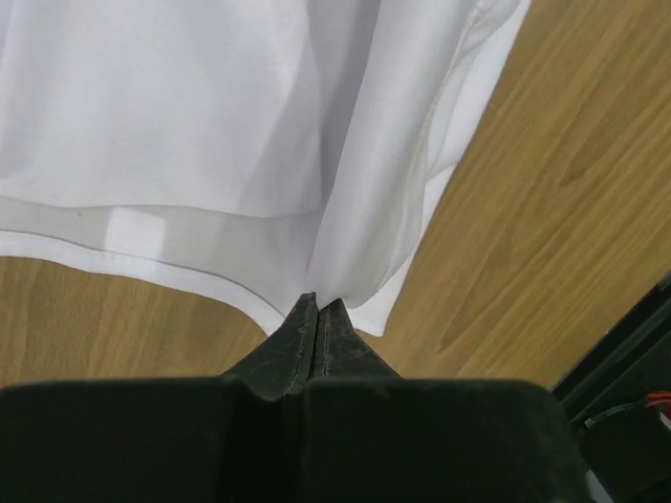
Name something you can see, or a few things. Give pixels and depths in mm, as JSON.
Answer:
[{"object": "cloth", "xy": [262, 136], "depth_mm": 178}]

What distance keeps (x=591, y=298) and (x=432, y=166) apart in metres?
0.152

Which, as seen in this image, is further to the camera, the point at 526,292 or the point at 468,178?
the point at 526,292

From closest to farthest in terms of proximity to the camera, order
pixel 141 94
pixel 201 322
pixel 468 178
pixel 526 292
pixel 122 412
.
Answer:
1. pixel 122 412
2. pixel 141 94
3. pixel 468 178
4. pixel 201 322
5. pixel 526 292

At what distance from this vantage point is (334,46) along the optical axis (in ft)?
0.535

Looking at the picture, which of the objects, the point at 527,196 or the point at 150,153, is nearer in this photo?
the point at 150,153

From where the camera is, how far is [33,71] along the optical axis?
154mm

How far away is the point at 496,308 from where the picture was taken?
9.86 inches

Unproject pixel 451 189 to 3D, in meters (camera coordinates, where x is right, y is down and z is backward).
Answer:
(0.056, -0.034, -0.204)

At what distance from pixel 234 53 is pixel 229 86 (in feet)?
0.041

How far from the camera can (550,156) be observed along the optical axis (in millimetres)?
202

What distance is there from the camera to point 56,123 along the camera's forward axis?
164 millimetres

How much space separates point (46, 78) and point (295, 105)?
9.6 cm

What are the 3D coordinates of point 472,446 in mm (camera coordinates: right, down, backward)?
(10, 14, -30)

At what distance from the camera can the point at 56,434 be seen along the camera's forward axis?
31 mm

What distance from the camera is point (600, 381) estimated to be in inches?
12.07

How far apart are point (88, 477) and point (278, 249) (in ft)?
0.593

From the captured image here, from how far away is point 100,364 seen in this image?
0.232 m
